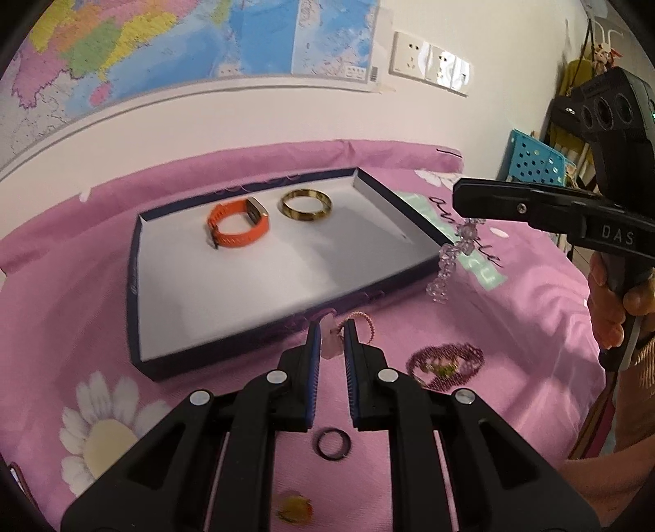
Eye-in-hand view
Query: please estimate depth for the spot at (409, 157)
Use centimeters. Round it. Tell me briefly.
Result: Looks like 46 cm.
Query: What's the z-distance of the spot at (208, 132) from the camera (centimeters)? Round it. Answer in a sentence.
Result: The depth is 29 cm.
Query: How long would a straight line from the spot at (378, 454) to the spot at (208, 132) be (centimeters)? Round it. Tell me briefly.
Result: roughly 40 cm
